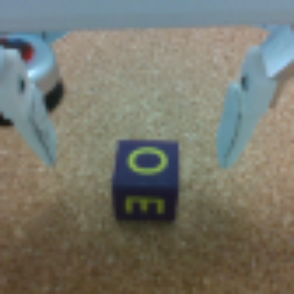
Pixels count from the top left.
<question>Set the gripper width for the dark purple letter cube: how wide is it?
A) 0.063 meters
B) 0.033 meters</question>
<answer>B</answer>
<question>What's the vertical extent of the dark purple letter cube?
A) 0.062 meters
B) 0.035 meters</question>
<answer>B</answer>
